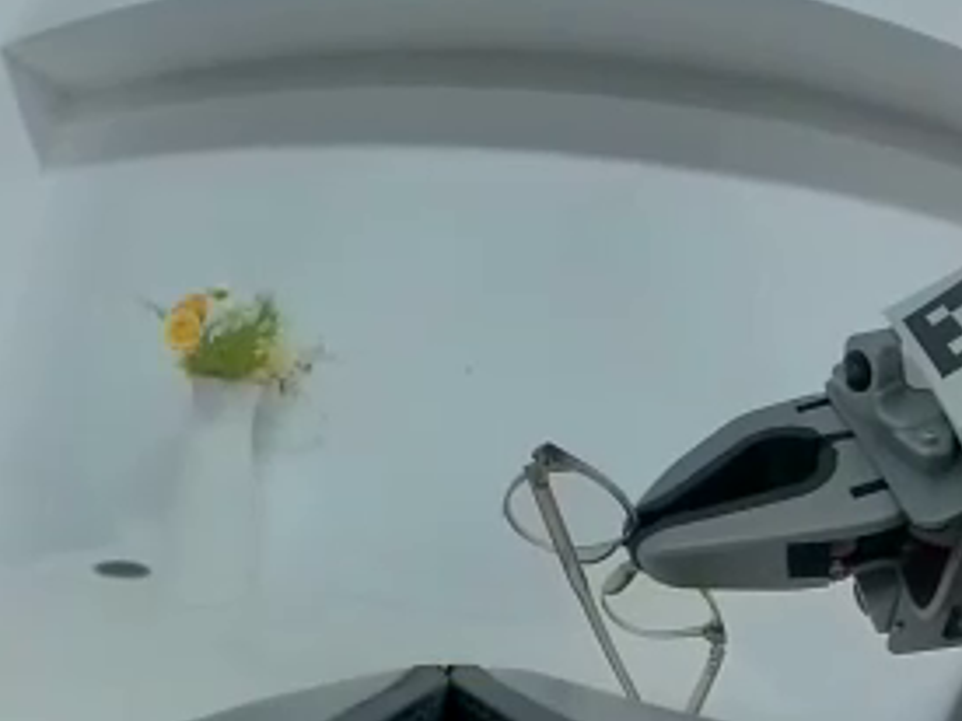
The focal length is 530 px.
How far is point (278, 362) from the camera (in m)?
0.549
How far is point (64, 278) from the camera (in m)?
0.719
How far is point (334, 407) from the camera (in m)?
0.636
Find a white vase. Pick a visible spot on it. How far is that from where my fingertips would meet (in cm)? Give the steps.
Where the fingertips would meet: at (474, 642), depth ≈ 11.0 cm
White vase: at (215, 533), depth ≈ 52.5 cm
Ahead = object depth - fingertip depth = 52.5 - 11.0 = 41.5 cm
Right of the fingertips ≈ -24.3 cm
Down from the fingertips ≈ 8.8 cm
Straight-line distance = √(ahead² + right² + down²) = √(41.5² + (-24.3)² + 8.8²) = 48.9 cm
